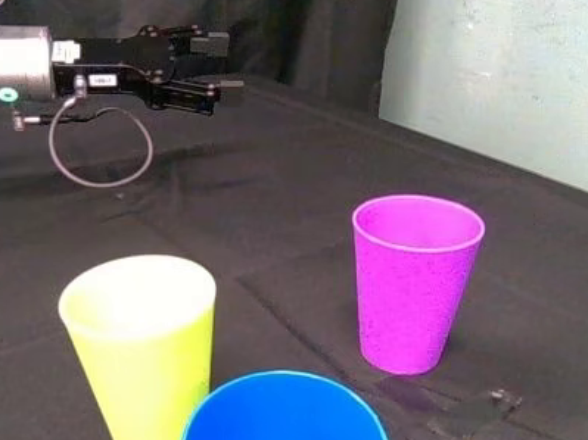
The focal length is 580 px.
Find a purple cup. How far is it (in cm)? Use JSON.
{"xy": [401, 225], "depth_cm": 31.7}
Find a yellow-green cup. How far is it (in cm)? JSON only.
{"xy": [136, 314], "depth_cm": 26.5}
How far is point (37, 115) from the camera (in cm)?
49.8
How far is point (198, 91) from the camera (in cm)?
44.9
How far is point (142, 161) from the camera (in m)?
0.61
